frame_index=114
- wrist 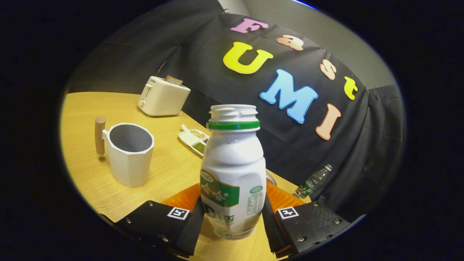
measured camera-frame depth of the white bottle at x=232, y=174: 7cm
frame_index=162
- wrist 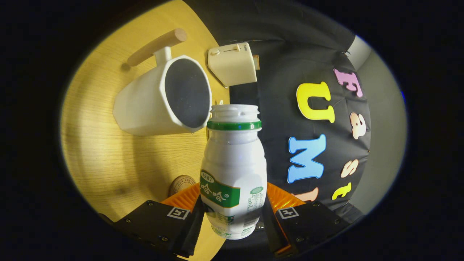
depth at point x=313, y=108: 71cm
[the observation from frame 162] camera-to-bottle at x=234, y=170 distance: 8cm
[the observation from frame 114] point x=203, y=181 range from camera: 9cm
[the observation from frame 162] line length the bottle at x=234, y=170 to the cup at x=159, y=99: 8cm
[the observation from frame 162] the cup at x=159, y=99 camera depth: 8cm
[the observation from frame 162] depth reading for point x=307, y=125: 71cm
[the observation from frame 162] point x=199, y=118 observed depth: 14cm
